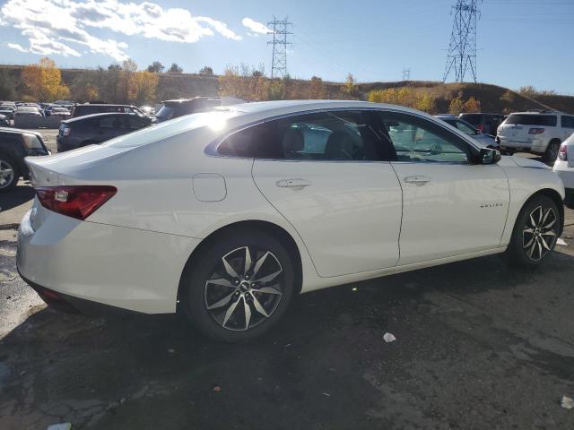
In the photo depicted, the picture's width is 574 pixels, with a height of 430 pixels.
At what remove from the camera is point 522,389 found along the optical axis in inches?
108

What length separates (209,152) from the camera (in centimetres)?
302

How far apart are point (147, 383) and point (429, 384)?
164cm

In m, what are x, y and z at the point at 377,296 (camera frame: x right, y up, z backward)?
(0.77, -0.70, -4.07)

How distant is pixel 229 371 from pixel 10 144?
7916 millimetres

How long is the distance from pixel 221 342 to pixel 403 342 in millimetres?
1240

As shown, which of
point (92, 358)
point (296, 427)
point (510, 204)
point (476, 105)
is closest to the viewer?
point (296, 427)

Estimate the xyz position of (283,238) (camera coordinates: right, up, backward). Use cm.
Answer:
(-2, -16, -324)

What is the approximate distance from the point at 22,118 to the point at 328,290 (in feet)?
126

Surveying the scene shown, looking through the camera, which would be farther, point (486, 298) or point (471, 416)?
point (486, 298)

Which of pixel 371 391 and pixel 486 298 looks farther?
pixel 486 298

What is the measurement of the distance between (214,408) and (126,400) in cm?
49

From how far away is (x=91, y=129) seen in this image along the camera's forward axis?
12250 millimetres

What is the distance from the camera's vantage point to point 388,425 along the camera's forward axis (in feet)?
7.94

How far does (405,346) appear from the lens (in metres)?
3.22

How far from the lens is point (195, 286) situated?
2939 mm

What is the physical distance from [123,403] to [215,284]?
0.86m

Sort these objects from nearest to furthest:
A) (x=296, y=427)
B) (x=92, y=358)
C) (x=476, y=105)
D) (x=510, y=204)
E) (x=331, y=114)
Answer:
(x=296, y=427) → (x=92, y=358) → (x=331, y=114) → (x=510, y=204) → (x=476, y=105)

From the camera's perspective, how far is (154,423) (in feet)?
7.93

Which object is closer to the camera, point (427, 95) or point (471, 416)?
point (471, 416)

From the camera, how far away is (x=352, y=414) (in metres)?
2.50

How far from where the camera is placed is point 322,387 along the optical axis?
2.74m

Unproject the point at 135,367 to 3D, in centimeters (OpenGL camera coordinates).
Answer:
(-93, -94, -291)
